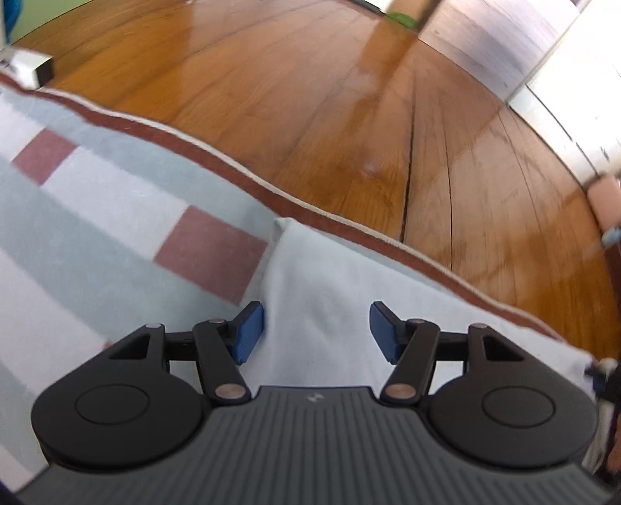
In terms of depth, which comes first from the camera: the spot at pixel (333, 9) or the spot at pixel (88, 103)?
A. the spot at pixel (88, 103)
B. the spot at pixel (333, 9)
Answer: A.
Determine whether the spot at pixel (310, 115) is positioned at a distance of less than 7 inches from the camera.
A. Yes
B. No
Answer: B.
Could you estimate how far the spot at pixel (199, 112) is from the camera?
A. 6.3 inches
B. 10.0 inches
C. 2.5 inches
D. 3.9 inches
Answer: B.
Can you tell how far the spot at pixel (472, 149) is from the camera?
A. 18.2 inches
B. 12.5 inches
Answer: A.
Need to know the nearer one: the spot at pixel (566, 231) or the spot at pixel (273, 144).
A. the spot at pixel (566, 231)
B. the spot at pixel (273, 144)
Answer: B.
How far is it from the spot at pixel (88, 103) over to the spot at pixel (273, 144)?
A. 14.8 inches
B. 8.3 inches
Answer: B.
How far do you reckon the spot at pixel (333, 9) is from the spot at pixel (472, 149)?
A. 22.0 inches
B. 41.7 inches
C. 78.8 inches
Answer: A.
